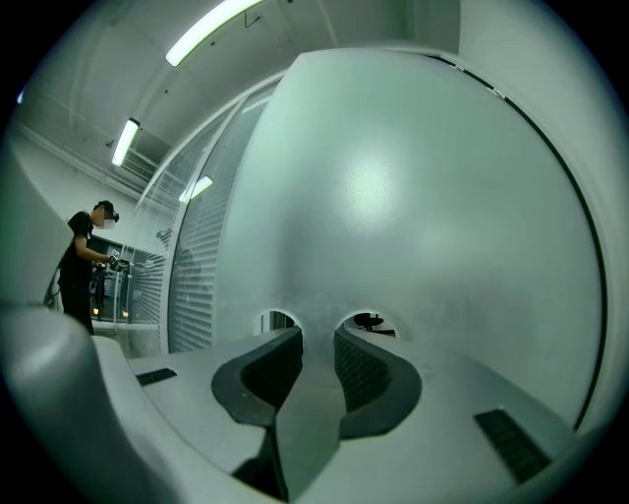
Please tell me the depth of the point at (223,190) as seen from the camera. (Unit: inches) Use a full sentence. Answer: In camera coordinates, the point at (223,190) has a depth of 14.8 inches.
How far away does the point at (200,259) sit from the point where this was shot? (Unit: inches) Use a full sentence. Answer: The z-distance from the camera to the point at (200,259) is 13.1 inches.
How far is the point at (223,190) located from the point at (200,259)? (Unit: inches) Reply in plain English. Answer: Straight-line distance, the point at (223,190) to the point at (200,259): 8.2 inches.
